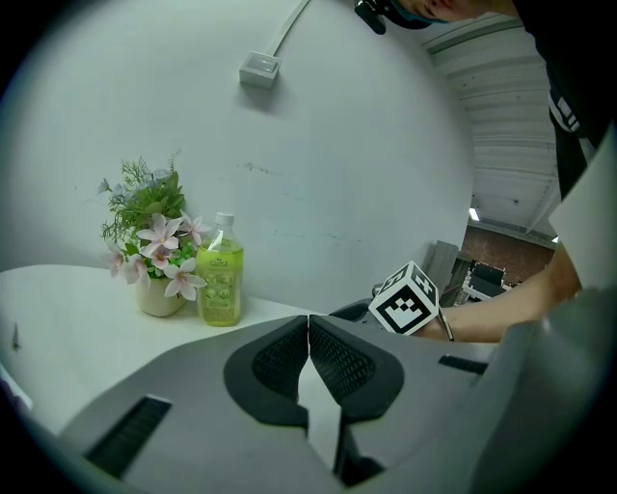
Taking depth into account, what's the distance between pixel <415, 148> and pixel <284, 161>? 0.626 metres
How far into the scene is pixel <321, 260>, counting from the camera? 0.469 metres
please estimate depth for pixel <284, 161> 0.350 metres
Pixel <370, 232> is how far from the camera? 0.521 metres
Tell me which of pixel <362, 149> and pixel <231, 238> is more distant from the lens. pixel <362, 149>
